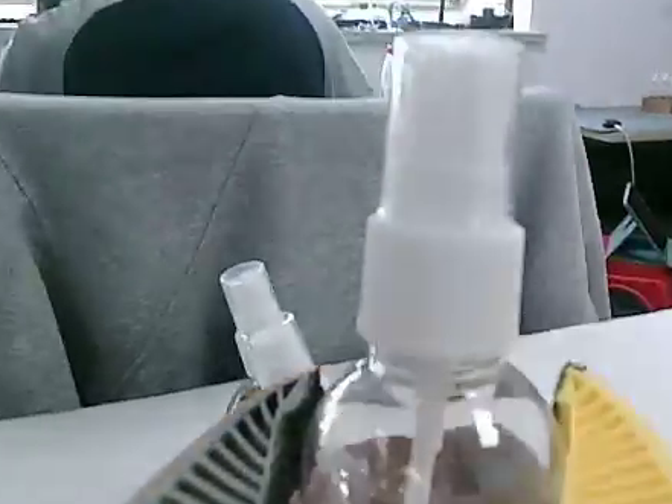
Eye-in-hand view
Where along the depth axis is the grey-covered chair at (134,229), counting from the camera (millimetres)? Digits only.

496

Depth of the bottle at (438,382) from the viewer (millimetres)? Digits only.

98

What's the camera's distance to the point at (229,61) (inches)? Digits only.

30

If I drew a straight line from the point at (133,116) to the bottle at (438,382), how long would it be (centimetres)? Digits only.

42

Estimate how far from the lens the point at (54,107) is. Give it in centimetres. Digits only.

47

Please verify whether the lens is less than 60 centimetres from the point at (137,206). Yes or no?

yes

